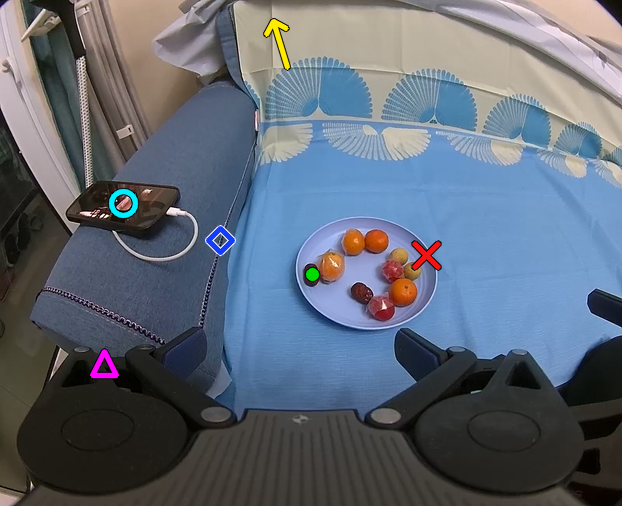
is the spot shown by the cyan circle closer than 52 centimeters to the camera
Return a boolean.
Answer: true
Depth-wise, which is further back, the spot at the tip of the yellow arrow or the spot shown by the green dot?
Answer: spot at the tip of the yellow arrow
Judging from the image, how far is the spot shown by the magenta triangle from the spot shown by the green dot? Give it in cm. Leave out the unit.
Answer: 32.4
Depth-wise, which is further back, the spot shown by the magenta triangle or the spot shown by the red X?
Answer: spot shown by the red X
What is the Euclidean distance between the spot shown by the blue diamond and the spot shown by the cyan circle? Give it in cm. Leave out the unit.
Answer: 16.2
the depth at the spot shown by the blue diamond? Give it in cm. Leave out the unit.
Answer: 42.3
